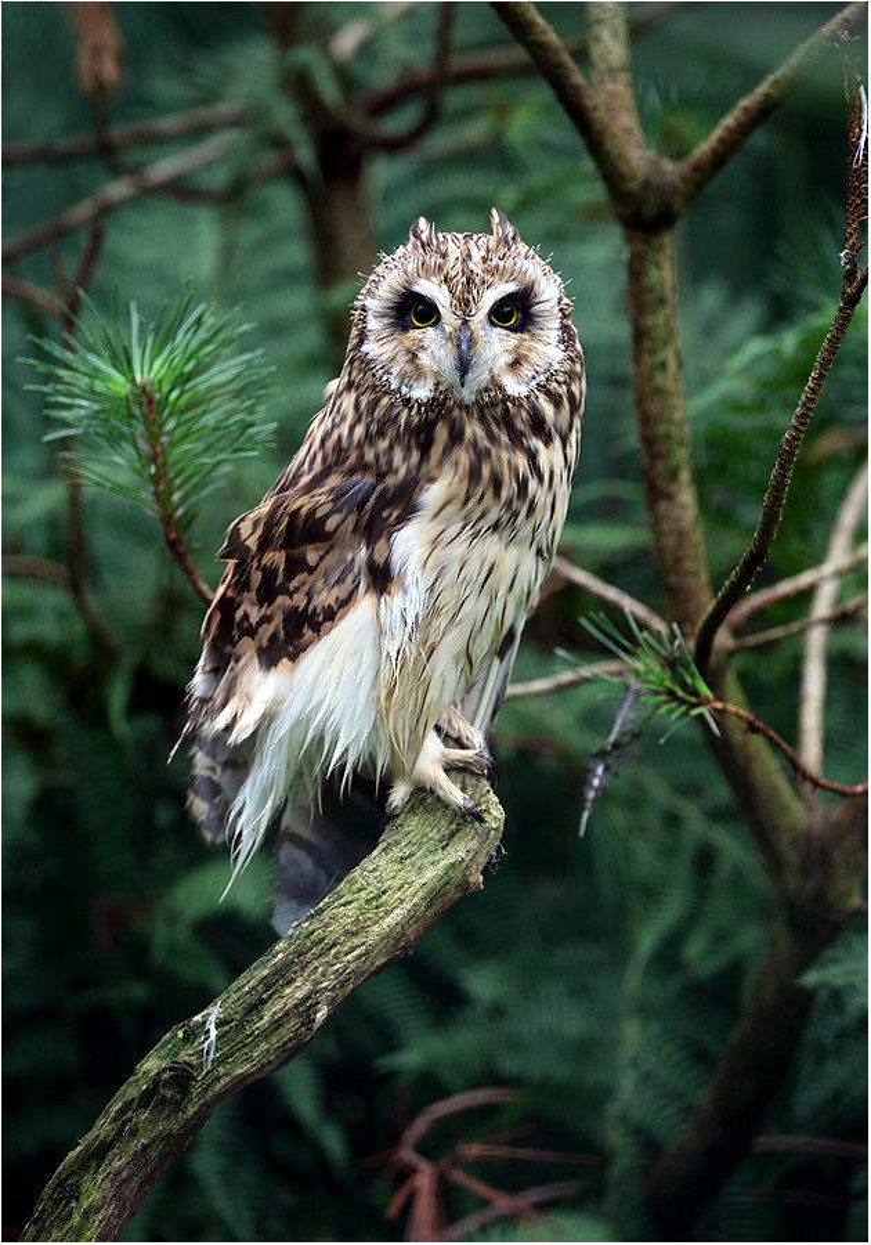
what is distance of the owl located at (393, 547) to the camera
Approximately 735 mm.
